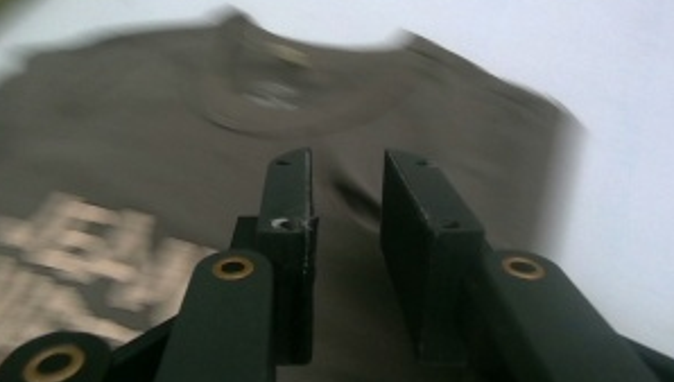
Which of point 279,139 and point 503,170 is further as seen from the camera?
point 279,139

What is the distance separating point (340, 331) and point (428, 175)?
9.3 cm

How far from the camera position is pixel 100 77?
30.5 cm

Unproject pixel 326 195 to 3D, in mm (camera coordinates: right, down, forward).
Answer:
(-5, 2, 210)

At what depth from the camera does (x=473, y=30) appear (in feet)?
0.839

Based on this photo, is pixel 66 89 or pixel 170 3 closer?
pixel 66 89

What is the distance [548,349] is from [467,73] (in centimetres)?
19.9

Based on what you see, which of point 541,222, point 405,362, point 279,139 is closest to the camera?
point 405,362

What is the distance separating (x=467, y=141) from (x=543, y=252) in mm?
58

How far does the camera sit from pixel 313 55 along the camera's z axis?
27.0cm

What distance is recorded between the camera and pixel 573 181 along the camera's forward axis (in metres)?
0.193

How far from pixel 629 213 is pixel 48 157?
0.283 metres

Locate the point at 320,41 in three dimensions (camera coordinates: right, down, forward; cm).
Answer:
(-1.0, -8.6, 27.8)

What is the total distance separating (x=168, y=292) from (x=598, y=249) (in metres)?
0.162

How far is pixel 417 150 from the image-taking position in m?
0.216

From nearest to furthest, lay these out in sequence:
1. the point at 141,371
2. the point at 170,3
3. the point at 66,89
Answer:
the point at 141,371
the point at 66,89
the point at 170,3

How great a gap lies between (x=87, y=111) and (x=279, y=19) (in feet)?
0.430

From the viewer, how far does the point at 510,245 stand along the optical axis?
7.19 inches

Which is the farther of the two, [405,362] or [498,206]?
[498,206]

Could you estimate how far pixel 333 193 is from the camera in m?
0.211

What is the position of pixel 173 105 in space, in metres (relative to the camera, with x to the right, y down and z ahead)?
(-0.093, -0.049, 0.272)

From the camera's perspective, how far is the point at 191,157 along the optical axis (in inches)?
9.59

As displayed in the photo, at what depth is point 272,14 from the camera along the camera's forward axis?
30.5 cm
